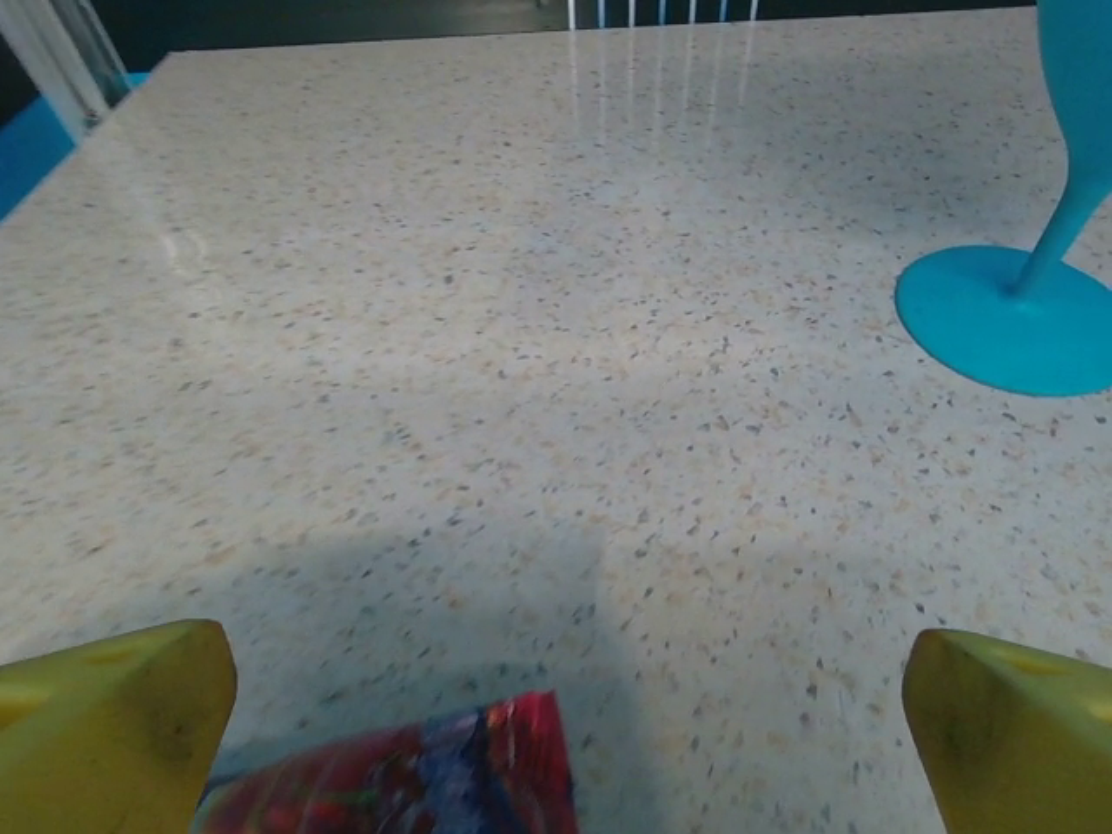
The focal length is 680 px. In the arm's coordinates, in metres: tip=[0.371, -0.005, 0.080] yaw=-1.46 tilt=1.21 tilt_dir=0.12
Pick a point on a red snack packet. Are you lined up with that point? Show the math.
Red snack packet: at (480, 772)
Spot straight below the gripper: (577, 788)
Offset right in the picture ≈ -0.018 m
Offset up in the picture ≈ 0.000 m
Picture right, in the arm's axes = (cos(yaw), sin(yaw)) = (cos(-1.46), sin(-1.46)) = (0.111, -0.994)
Picture up, in the arm's axes = (-sin(yaw), cos(yaw)) = (0.994, 0.111)
Move = offset right · picture right + offset up · picture up = -0.018 · (0.111, -0.994) + 0.000 · (0.994, 0.111) = (-0.002, 0.018) m
Target = tip + move = (0.371, -0.005) + (-0.002, 0.018) = (0.369, 0.013) m
Distance to move = √((-0.002)² + 0.018²) = 0.018 m
Lined up (within 0.02 m)? 0.018 < 0.02, so yes
